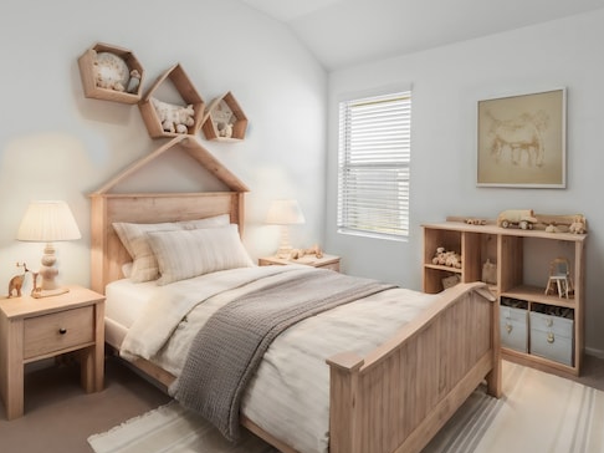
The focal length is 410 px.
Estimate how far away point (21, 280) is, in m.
2.389
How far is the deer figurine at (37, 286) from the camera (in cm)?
241.2
